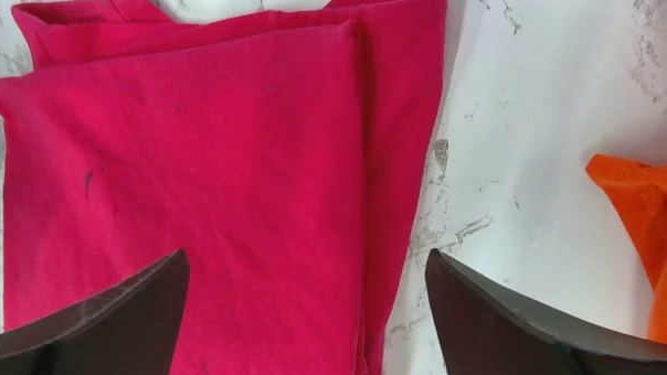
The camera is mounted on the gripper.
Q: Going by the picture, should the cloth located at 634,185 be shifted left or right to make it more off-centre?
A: Right.
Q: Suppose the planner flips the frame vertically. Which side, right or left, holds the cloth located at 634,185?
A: Right.
